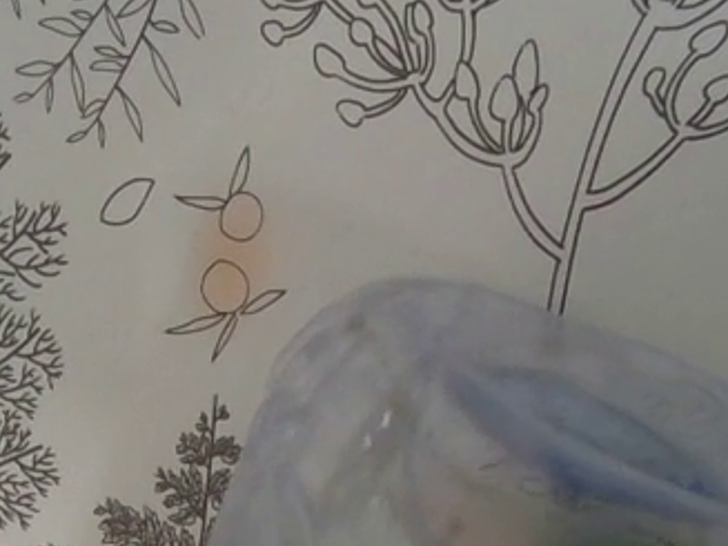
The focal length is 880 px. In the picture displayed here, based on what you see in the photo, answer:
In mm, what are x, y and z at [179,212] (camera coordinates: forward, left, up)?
(111, 23, 7)

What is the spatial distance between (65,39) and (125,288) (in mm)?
33

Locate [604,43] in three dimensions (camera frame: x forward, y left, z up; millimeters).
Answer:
(90, -25, 24)

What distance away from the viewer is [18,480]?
0.124m

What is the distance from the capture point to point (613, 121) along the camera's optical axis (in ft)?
0.297

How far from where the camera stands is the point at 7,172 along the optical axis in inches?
4.72

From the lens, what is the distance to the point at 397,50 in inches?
3.87

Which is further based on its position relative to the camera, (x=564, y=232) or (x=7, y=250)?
(x=7, y=250)

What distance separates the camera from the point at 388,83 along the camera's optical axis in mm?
99

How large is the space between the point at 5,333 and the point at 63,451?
1.8 cm

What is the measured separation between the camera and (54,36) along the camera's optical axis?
0.378 ft

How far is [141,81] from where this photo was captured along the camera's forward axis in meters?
0.111

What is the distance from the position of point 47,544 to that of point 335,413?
51 mm

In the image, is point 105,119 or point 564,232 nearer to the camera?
point 564,232

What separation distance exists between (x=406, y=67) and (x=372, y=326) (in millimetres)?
29

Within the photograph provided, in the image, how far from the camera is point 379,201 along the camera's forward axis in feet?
0.330

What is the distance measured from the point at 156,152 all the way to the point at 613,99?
0.183ft

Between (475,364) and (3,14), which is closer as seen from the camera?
(475,364)

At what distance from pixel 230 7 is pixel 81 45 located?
0.022 m

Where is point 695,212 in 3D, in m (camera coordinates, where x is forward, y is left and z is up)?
(0.088, -0.034, 0.006)

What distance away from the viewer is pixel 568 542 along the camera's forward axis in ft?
0.285
